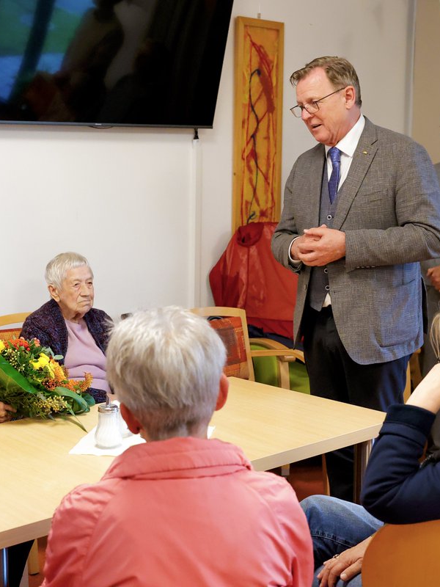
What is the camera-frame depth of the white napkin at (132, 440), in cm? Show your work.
Edge pixels: (80, 439), (209, 438)
Actual size parallel to the image plane ≈ 34.3 cm
Apparent size = √((209 − 80)² + (439 − 438)²) = 129 px
Focal length ≈ 840 px
Depth = focal length × actual size / apparent size = 840 × 34.3 / 129 = 223.3 cm
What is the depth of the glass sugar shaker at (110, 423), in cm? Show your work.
Edge pixels: (109, 402), (108, 449)
Actual size parallel to the image plane ≈ 12.3 cm
Apparent size = √((109 − 108)² + (449 − 402)²) = 47 px
Depth = focal length × actual size / apparent size = 840 × 12.3 / 47 = 219.8 cm
